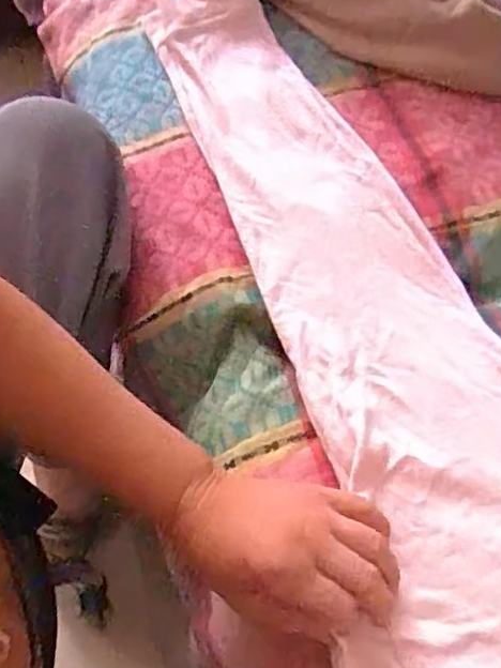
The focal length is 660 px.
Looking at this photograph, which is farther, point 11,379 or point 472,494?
point 472,494

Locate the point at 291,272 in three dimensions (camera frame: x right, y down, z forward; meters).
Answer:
(0.030, -0.051, 0.538)

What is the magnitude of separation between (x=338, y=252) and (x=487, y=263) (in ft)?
0.462

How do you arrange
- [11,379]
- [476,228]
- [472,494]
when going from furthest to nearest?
[476,228] → [472,494] → [11,379]

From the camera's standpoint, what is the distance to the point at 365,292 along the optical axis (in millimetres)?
531

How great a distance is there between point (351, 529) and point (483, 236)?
12.03 inches

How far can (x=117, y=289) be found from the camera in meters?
0.578

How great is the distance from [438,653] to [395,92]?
0.481 meters

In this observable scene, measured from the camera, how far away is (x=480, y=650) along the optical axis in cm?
42.8

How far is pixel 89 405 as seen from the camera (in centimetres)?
41.2

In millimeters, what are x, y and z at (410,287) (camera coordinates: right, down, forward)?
(121, -38, 538)

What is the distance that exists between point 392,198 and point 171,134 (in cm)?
21.2

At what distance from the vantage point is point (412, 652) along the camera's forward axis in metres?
0.425

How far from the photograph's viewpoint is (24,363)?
1.315 ft

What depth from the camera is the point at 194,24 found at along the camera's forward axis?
653 mm

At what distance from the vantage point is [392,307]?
52.8 cm

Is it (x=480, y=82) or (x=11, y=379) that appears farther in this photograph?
(x=480, y=82)

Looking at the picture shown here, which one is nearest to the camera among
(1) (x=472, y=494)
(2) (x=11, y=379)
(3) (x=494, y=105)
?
(2) (x=11, y=379)

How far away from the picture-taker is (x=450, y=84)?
66.1 centimetres

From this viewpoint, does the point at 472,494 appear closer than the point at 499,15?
Yes

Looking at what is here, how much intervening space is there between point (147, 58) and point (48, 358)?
0.383m

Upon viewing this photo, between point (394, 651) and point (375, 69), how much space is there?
506 mm

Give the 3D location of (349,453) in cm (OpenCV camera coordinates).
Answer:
(6.5, 8.1, 47.2)
